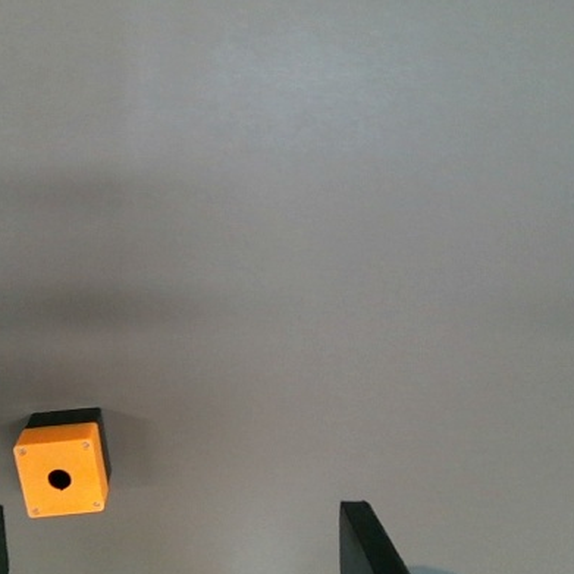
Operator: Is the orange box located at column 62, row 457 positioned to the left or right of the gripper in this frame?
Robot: Left
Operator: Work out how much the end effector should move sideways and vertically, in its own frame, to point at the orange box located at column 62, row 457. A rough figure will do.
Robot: Left: 0.12 m, then down: 0.12 m
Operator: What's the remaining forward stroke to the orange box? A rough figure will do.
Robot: Approx. 0.34 m
